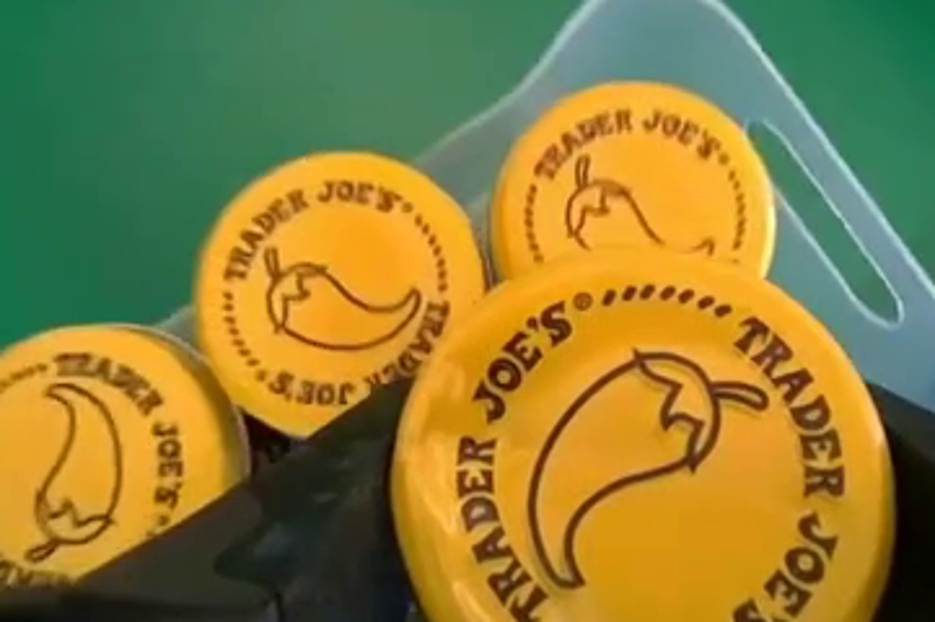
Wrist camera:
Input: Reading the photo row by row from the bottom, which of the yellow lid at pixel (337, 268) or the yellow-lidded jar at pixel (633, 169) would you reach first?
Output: the yellow lid
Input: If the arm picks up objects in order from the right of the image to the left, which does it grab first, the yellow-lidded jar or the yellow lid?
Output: the yellow-lidded jar
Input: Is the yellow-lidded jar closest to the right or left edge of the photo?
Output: right
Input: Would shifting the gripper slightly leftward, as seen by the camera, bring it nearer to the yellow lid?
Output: yes
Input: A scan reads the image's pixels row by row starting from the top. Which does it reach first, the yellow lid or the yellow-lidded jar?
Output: the yellow-lidded jar
